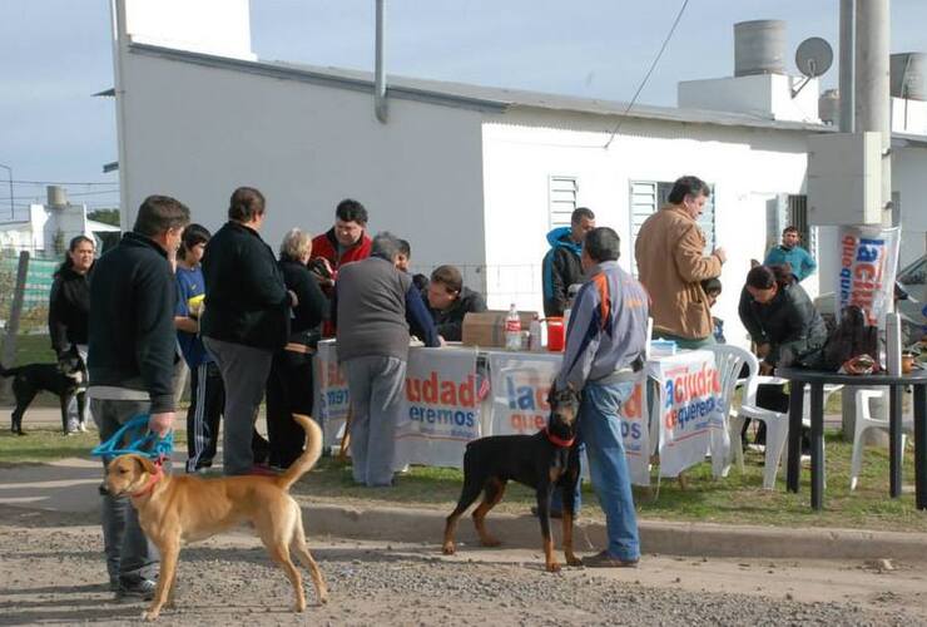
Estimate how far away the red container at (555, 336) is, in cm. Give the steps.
Edge pixels: (555, 316), (556, 351)
Physical size ≈ 24.4 cm
Apparent size = √((556 - 555)² + (351 - 316)²) = 35 px
Focal length ≈ 1330 px
Depth = focal length · physical size / apparent size = 1330 · 24.4 / 35 = 927.2 cm
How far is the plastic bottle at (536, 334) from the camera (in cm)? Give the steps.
Edge pixels: (537, 313), (537, 351)
Physical size ≈ 26.6 cm
Apparent size = 351 - 313 = 38 px
Depth = focal length · physical size / apparent size = 1330 · 26.6 / 38 = 931.0 cm
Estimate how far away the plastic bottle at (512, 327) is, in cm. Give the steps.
Edge pixels: (513, 303), (513, 350)
Physical size ≈ 33.5 cm
Apparent size = 350 - 303 = 47 px
Depth = focal length · physical size / apparent size = 1330 · 33.5 / 47 = 948.0 cm
